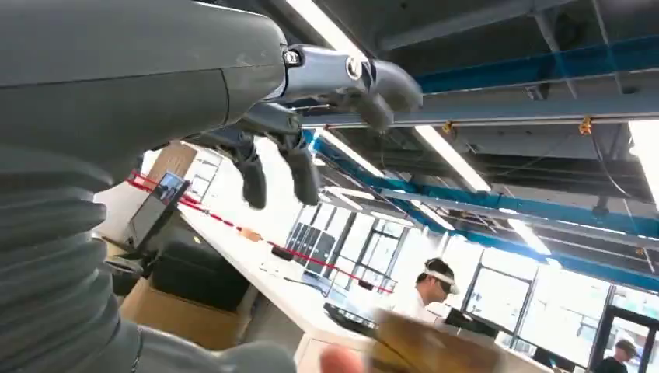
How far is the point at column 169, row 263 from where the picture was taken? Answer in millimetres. 693 millimetres.
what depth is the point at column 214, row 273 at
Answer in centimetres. 72.5 centimetres.
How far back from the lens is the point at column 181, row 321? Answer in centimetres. 69.3 centimetres.
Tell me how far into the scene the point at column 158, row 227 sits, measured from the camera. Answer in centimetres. 116.0 centimetres.
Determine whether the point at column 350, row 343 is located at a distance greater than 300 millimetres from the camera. Yep.
